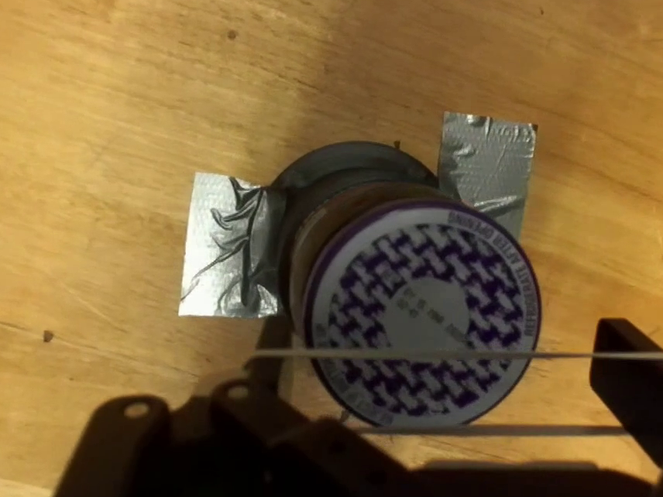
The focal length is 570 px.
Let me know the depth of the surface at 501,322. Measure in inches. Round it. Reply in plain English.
The surface at 501,322 has a depth from the camera of 6 inches.
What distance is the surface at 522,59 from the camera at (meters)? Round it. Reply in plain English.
The range from the camera to the surface at 522,59 is 0.28 meters.
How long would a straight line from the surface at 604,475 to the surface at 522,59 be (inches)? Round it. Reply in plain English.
Measured in 3D, the distance from the surface at 604,475 to the surface at 522,59 is 9 inches.
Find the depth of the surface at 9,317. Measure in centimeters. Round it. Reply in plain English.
The surface at 9,317 appears at a camera distance of 27 centimeters.
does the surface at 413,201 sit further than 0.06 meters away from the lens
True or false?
true
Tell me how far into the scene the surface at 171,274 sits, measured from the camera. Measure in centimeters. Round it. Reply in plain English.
Looking through the camera, the surface at 171,274 is about 28 centimeters away.
